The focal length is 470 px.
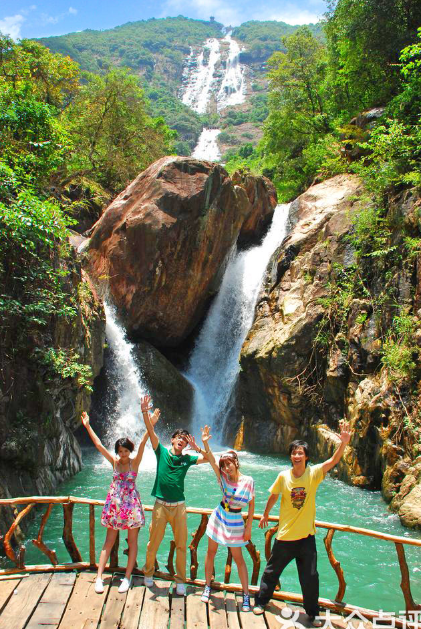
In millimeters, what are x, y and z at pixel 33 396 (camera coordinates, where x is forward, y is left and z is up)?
(9417, 3569, -1667)

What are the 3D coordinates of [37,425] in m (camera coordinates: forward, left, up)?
(9.45, 3.50, -2.26)

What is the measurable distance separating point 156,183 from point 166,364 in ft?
21.8

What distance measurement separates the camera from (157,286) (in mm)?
17266

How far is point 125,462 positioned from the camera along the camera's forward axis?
492 cm

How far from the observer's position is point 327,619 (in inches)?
168

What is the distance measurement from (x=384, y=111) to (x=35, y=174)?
12174 mm

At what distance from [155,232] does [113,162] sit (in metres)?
10.3

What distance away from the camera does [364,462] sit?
35.8 feet

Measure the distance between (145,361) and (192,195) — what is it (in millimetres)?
6253

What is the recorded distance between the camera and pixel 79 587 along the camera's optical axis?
4.72 meters

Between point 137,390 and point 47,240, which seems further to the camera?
point 137,390

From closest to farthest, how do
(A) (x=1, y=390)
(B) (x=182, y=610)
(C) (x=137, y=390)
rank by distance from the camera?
(B) (x=182, y=610), (A) (x=1, y=390), (C) (x=137, y=390)

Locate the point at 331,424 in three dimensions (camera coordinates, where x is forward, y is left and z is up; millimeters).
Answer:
(12892, -3349, -3052)

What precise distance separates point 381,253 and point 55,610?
10.9 meters

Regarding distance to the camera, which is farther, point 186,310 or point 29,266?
point 186,310

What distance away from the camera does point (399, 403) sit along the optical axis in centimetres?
1012

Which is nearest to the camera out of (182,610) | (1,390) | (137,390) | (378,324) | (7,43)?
(182,610)

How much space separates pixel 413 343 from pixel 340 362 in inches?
103

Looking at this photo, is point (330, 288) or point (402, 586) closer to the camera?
point (402, 586)

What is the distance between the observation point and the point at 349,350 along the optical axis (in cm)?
1250

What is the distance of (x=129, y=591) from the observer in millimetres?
4615

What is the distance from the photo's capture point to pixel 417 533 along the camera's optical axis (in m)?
8.01
